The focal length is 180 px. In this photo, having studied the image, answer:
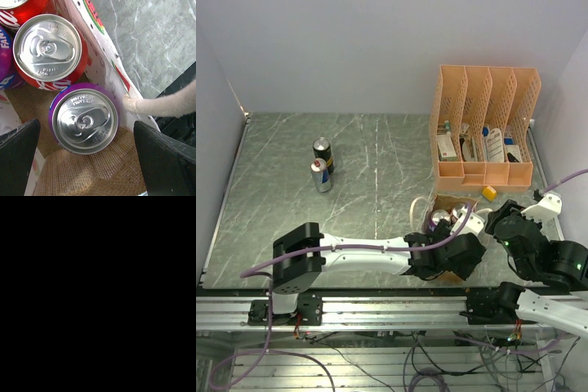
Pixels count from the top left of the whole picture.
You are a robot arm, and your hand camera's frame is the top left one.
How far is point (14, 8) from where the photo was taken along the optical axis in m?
0.136

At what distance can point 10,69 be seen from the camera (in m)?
0.146

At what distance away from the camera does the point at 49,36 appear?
0.138 metres

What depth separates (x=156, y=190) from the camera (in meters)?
0.102

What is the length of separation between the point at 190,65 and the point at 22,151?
0.270 meters

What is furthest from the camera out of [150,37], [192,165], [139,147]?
[150,37]

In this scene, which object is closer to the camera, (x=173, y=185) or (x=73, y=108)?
(x=173, y=185)

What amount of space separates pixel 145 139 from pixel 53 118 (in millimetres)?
73

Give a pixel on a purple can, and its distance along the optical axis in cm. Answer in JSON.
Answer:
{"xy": [85, 121], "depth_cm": 14.2}

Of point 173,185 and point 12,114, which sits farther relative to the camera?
point 12,114

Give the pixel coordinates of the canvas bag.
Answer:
[93, 56]

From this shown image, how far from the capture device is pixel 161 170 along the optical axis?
9.5 cm

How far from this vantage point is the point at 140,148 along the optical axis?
13.1cm

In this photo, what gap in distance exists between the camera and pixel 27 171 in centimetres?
12.1

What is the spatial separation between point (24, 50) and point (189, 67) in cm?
24.9

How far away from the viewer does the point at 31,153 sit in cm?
12.9

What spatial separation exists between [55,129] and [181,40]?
0.793ft

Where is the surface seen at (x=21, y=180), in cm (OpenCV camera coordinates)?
(-5.0, 5.4, 11.0)

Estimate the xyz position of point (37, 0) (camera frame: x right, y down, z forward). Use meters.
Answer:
(-0.049, -0.080, 0.142)
